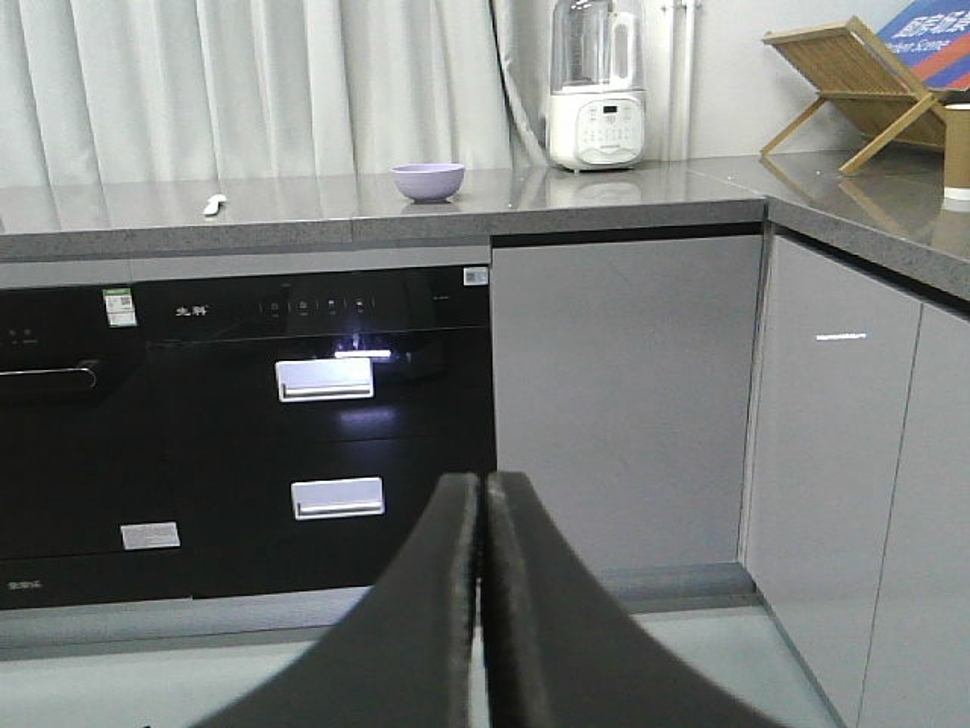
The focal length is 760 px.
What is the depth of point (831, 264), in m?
1.07
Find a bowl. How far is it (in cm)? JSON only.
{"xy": [426, 182], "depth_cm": 130.2}
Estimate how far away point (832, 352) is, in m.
1.07
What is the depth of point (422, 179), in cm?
129.8
